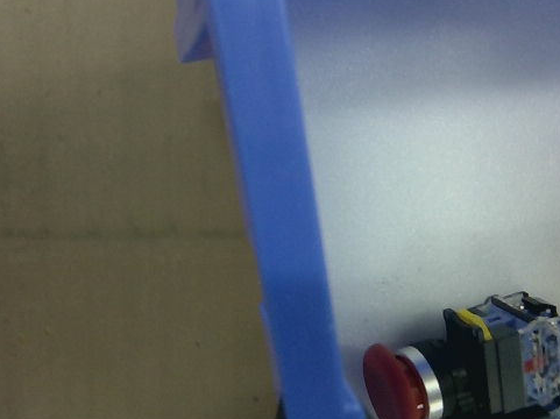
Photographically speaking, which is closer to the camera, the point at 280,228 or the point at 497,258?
the point at 280,228

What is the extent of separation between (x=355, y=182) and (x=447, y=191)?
0.133 feet

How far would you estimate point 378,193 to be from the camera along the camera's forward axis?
0.22 m

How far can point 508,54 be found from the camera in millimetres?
220

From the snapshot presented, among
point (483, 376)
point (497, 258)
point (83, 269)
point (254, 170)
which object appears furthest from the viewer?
point (83, 269)

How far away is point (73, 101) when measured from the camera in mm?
262

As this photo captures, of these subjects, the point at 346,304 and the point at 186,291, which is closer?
the point at 346,304

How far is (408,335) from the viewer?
0.23m

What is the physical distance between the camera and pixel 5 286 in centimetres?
27.3

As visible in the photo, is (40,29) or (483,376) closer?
(483,376)

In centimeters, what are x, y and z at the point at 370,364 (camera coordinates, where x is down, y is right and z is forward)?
(6.1, 3.6, 21.2)

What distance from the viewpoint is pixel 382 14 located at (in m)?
0.20

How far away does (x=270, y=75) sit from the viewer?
0.278 feet

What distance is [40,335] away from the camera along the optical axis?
0.28 m

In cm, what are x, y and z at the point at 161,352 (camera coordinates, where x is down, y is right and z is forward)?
(7.7, -6.4, 29.0)

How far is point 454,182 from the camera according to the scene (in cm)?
22.4

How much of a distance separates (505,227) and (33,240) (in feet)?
0.74

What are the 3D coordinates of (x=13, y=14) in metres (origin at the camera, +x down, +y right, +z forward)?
(-0.091, -0.124, 0.252)

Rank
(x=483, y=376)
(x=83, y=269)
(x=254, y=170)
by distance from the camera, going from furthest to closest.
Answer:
(x=83, y=269) → (x=483, y=376) → (x=254, y=170)

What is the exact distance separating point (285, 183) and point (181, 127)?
0.19 metres

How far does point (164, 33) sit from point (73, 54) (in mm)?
44

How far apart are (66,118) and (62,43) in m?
0.04
